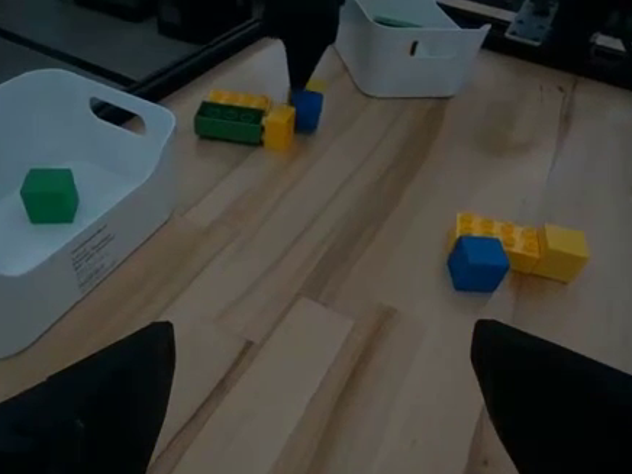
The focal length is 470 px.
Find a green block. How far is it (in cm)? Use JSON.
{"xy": [48, 187], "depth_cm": 33.7}
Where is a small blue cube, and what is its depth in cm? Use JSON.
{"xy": [477, 261], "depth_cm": 32.8}
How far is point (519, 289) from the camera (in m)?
0.354
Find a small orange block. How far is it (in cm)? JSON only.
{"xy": [280, 119], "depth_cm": 43.2}
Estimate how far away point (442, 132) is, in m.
0.497
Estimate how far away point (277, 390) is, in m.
0.283
